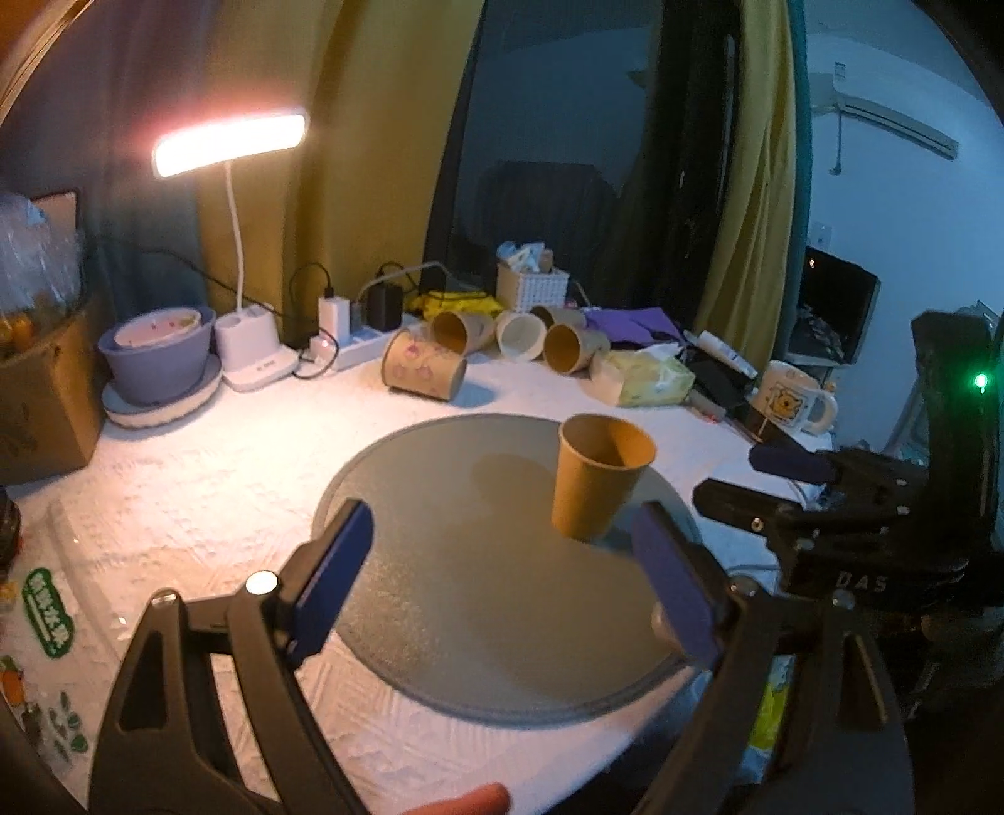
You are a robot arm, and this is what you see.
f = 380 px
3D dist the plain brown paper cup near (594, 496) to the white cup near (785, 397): 42cm
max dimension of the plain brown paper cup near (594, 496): 9cm
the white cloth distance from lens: 23cm
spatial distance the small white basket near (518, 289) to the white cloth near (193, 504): 54cm
